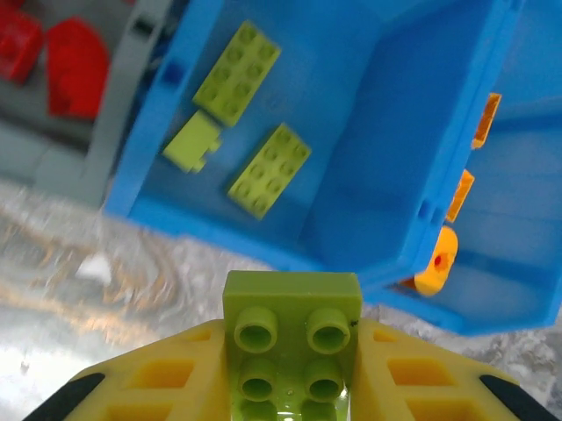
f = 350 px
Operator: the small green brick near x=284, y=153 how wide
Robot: 0.031 m.
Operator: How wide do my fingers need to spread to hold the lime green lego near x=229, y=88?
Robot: 0.031 m.
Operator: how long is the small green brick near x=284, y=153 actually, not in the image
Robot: 0.064 m.
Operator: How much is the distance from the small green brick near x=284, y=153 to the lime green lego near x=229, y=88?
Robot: 0.057 m.
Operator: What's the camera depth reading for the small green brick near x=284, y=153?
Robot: 0.246 m.
